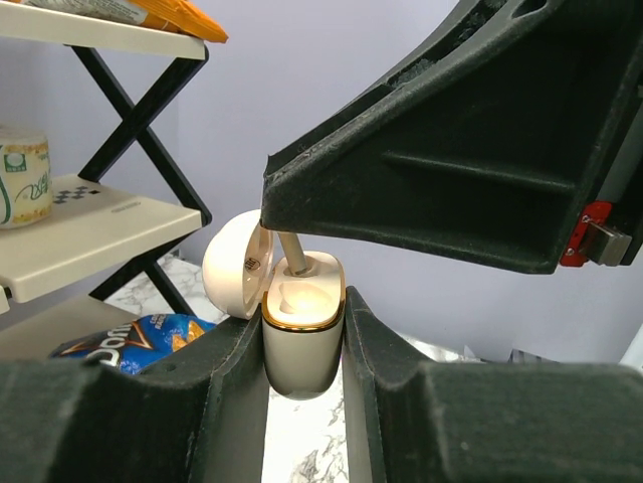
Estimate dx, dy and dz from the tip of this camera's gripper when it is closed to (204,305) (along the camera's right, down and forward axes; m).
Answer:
(-0.214, 0.090, 0.574)

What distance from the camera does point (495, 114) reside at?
0.096 metres

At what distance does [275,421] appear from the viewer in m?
0.510

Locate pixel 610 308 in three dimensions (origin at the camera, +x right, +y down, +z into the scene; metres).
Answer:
(0.462, 0.100, 0.628)

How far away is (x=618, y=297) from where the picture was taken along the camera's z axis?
24.39 inches

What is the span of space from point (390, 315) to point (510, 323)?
0.216 meters

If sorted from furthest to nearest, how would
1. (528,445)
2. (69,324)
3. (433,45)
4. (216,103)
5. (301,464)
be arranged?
(216,103), (69,324), (301,464), (433,45), (528,445)

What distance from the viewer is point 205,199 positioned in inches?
33.16

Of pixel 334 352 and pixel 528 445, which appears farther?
pixel 334 352

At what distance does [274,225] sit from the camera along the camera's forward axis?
11.0 cm

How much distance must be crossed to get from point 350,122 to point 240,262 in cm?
4.8

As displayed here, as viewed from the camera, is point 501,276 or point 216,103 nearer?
point 501,276

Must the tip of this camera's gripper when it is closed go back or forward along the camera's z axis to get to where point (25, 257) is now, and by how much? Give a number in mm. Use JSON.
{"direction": "forward", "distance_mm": 205}

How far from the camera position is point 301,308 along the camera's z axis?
107mm

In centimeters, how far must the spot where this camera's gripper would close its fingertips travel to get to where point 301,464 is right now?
38.9

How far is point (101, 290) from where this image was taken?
649 millimetres

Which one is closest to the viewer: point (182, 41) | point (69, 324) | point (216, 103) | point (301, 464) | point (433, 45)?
point (433, 45)

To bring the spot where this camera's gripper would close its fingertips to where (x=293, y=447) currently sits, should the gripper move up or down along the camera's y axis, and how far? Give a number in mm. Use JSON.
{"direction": "down", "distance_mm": 226}

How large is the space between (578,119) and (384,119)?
4.6cm

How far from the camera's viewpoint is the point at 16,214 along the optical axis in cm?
40.8

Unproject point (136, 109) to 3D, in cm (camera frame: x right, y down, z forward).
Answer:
(-24.0, -17.5, 49.8)

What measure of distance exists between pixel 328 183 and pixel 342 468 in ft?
1.482

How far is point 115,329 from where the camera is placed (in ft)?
1.586

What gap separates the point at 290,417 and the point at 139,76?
24.45 inches

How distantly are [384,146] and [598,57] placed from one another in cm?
5.1

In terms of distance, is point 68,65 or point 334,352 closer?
point 334,352

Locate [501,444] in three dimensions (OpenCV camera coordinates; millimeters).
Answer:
(14, 15, 30)
